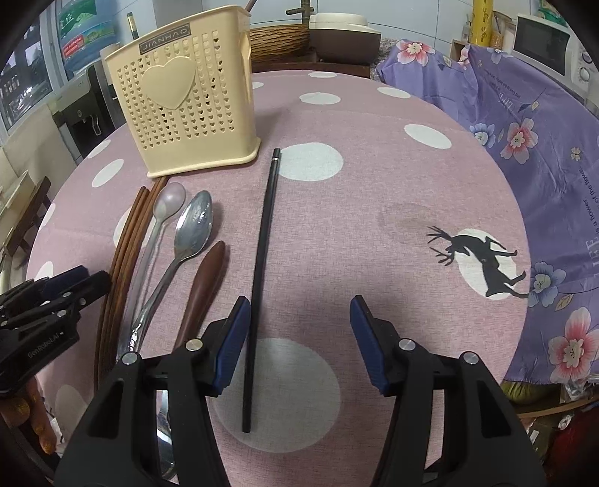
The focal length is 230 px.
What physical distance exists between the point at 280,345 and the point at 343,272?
62 mm

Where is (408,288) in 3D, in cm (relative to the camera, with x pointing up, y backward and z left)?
(-3.1, -13.8, -7.1)

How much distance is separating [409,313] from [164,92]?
0.858 feet

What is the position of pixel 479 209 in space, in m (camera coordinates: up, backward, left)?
(0.033, -0.177, -0.179)

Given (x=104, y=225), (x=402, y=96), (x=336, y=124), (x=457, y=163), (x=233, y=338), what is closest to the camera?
(x=233, y=338)

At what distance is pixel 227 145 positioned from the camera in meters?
0.201

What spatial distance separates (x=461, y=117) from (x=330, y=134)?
671mm

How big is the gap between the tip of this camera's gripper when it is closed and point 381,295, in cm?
5.1

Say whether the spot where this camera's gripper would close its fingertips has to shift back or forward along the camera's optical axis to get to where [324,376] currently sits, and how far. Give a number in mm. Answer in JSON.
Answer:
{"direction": "back", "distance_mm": 19}

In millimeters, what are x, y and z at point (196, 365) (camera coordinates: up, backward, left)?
(-44, -67, 37)

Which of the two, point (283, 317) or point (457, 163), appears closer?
point (283, 317)

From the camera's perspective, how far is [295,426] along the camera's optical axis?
0.305ft

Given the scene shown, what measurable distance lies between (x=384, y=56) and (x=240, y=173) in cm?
74.0

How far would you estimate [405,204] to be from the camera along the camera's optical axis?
0.597ft

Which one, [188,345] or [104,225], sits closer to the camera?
[188,345]

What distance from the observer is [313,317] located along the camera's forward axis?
0.131m

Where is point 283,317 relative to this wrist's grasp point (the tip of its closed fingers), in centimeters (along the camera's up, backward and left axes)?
(-0.8, -0.3, 1.1)

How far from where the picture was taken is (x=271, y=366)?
11.4 centimetres

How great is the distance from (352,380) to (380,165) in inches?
7.67

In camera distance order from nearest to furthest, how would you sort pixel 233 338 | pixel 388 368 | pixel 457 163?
pixel 388 368 → pixel 233 338 → pixel 457 163

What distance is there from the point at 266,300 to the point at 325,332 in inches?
1.63

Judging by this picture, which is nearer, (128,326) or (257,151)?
(128,326)

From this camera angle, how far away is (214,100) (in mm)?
166

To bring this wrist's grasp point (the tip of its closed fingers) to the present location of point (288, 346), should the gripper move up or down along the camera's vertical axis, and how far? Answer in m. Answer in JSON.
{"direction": "down", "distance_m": 0.023}

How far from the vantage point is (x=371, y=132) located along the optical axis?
0.258 metres

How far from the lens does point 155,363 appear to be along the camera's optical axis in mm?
67

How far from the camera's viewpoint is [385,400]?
0.098 metres
